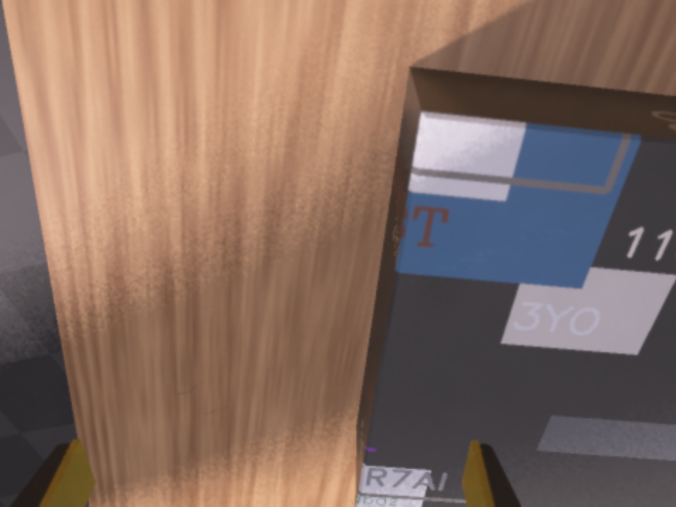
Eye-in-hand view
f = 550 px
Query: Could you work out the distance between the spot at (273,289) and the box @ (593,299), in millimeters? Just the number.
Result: 87
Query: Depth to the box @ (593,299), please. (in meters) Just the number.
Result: 0.117
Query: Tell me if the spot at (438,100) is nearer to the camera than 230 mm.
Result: yes
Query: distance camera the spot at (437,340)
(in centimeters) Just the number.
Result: 12.5
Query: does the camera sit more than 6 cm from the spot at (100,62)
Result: yes
